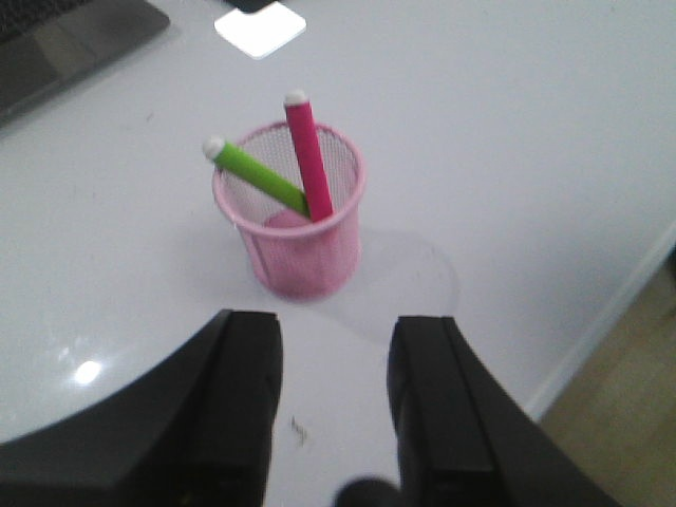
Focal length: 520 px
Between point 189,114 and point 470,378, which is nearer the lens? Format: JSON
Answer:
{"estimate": "point 470,378"}
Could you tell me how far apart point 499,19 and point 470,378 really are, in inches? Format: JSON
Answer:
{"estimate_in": 20}
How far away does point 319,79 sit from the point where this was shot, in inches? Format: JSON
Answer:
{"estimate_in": 19}
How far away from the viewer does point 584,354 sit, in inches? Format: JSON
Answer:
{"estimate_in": 13}
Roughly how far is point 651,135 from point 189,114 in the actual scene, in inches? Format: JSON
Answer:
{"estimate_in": 16}
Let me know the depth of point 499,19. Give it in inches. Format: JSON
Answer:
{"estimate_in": 20}
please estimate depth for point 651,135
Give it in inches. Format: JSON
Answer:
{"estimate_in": 17}
